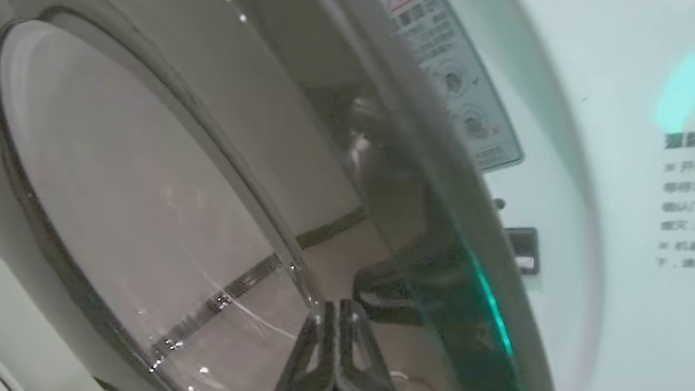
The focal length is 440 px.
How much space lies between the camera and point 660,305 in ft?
0.531

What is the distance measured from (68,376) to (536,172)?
800mm

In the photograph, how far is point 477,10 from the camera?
0.555 feet

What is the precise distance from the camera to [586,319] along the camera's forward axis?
0.184m

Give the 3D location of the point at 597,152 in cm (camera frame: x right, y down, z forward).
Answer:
(8.5, -1.4, 15.4)

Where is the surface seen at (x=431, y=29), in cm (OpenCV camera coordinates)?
(3.2, -6.3, 18.4)

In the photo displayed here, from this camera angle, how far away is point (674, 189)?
0.147 metres

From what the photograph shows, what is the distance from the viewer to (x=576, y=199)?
6.76 inches

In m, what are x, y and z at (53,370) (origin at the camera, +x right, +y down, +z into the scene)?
(-0.518, 0.301, 0.697)

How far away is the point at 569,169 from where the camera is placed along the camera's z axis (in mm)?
170

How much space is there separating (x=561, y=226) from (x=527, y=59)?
6.9cm

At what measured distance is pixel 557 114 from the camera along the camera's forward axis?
0.162 metres

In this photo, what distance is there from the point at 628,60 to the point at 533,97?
0.034m

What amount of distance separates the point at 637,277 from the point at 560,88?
0.253 ft

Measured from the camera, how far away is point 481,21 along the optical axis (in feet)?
0.557

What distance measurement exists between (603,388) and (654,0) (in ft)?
0.507

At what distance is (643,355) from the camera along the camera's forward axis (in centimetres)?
17.3
